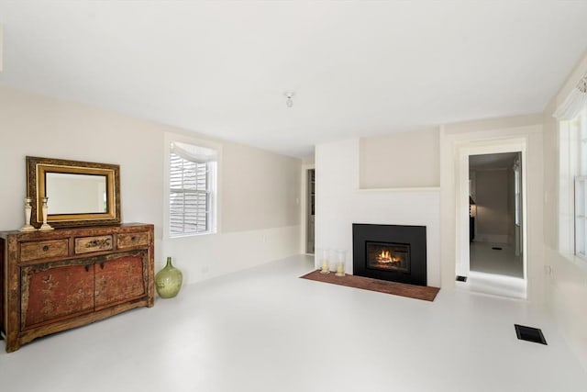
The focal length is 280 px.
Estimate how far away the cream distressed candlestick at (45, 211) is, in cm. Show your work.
Edges: (44, 196), (50, 230)
Real size ≈ 33.4 cm
Size in the image = √((50 − 44)² + (230 − 196)²) = 35 px
Depth = focal length × real size ÷ size in the image = 280 × 33.4 ÷ 35 = 267.2 cm
